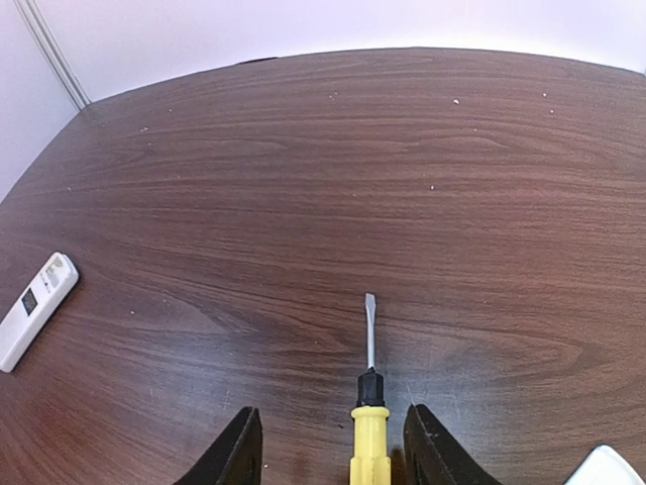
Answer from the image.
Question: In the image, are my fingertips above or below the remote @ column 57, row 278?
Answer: Below.

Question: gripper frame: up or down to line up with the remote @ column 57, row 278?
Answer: Down.

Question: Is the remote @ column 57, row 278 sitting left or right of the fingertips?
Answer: Left.

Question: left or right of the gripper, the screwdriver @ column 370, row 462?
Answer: Right.

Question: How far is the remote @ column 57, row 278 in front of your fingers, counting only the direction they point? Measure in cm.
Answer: 15.4 cm.

